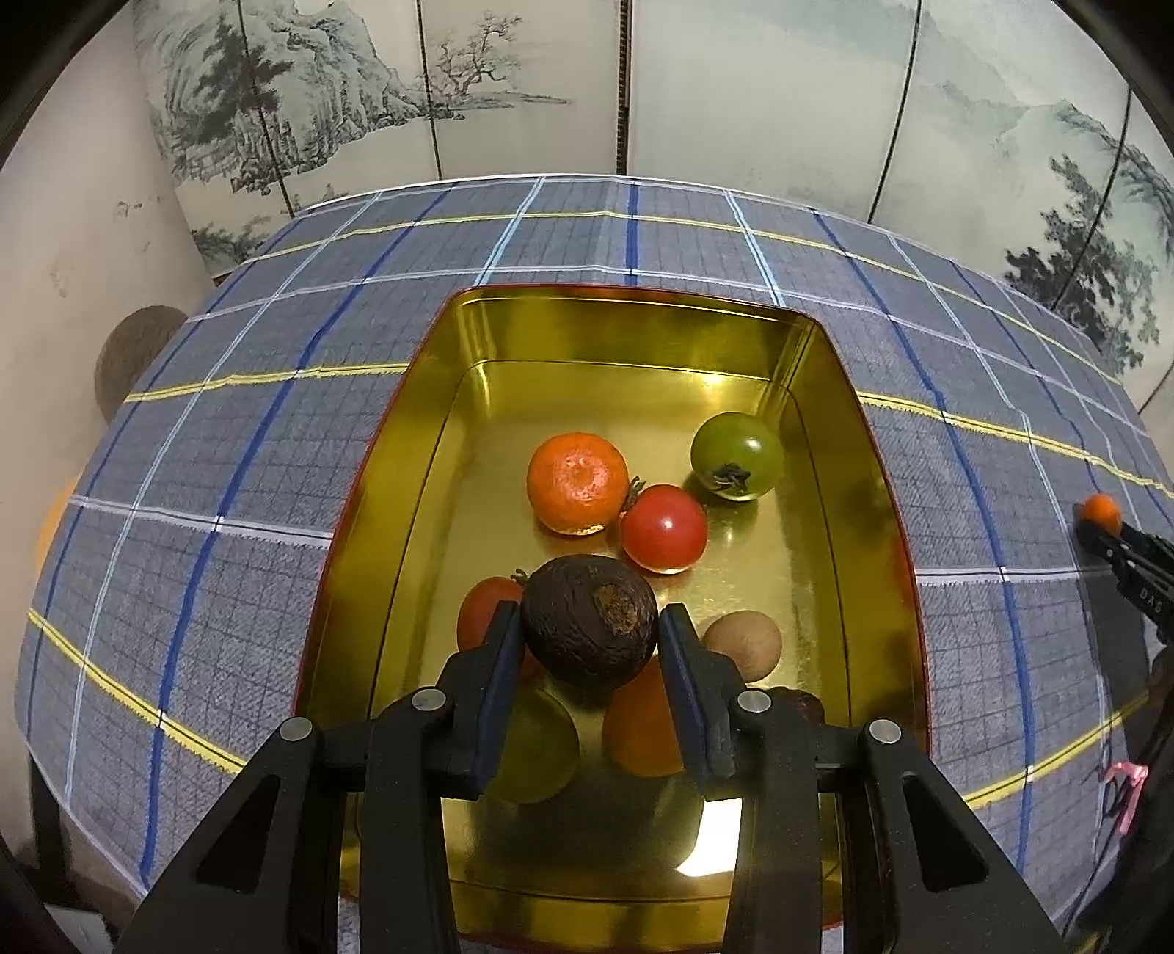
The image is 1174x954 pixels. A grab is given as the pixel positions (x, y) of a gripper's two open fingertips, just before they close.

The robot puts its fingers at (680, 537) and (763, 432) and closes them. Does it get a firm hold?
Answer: No

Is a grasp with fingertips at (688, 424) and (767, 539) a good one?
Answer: Yes

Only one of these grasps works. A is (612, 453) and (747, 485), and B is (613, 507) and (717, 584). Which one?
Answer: B

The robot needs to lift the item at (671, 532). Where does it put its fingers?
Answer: [[595, 525], [726, 567]]

